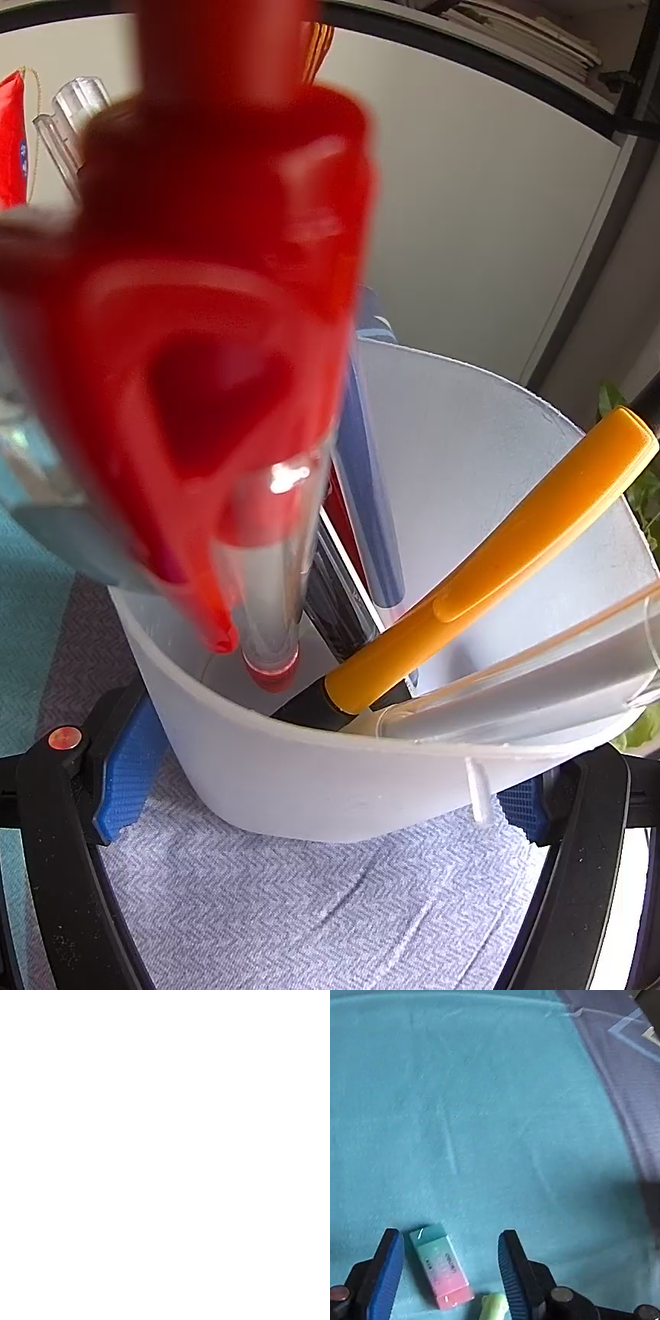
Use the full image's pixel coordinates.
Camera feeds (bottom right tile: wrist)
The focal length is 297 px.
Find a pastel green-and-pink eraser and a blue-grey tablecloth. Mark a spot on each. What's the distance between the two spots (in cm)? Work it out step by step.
Pastel green-and-pink eraser: at (440, 1267), depth ≈ 15.3 cm
Blue-grey tablecloth: at (455, 1080), depth ≈ 21.1 cm
Offset across the image ≈ 11.7 cm
Depth offset = 21.1 − 15.3 = 5.8 cm
Straight-line distance = √(offset across the image² + depth offset²) = √(11.7² + 5.8²) = 13.1 cm
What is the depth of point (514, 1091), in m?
0.22
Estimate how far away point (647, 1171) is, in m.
0.21
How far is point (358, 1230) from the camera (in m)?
0.16
